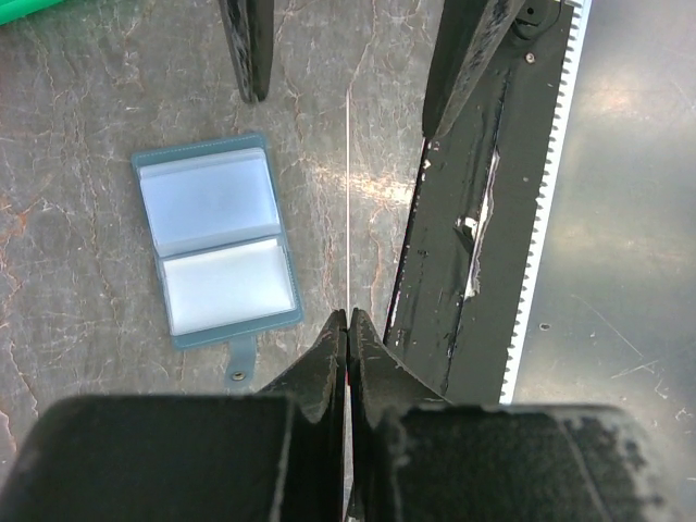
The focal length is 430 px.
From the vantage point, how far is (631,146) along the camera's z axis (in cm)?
40.9

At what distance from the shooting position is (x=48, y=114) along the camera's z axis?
32.2 cm

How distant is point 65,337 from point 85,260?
0.061 meters

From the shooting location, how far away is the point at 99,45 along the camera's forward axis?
0.328 metres

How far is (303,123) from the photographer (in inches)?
14.04

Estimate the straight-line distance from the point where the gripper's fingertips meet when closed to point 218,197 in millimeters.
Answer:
220

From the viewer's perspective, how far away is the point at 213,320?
33.3 centimetres

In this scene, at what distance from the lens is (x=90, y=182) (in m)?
0.327

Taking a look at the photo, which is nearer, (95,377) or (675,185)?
(95,377)

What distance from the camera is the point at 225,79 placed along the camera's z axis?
0.345m

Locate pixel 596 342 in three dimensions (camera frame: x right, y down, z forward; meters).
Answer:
(0.231, 0.076, 0.404)

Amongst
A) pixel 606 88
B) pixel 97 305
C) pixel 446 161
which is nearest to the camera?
pixel 97 305

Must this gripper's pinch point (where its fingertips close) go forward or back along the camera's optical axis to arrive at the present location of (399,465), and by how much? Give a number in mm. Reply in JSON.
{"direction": "back", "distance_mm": 116}

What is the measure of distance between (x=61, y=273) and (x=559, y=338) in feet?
1.407

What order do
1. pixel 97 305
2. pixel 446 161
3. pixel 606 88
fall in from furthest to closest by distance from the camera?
pixel 606 88 > pixel 446 161 > pixel 97 305

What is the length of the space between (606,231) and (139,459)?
17.96 inches

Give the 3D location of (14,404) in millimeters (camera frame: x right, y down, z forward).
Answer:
(-258, 108, 320)

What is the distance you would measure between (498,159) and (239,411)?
1.287 feet

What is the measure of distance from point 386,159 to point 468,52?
28.3 centimetres

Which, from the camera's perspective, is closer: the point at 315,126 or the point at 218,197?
the point at 218,197

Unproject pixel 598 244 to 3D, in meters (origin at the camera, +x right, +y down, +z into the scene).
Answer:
(0.233, -0.017, 0.404)

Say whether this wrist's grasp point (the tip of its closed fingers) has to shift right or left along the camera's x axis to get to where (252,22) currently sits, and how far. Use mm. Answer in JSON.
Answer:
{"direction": "left", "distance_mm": 20}

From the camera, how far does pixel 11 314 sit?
31.9cm

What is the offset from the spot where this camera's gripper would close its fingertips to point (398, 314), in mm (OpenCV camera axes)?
(40, 26, 223)

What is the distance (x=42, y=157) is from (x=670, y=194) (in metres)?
0.558

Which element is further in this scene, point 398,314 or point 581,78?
point 581,78

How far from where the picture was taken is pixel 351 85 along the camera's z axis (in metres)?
0.363
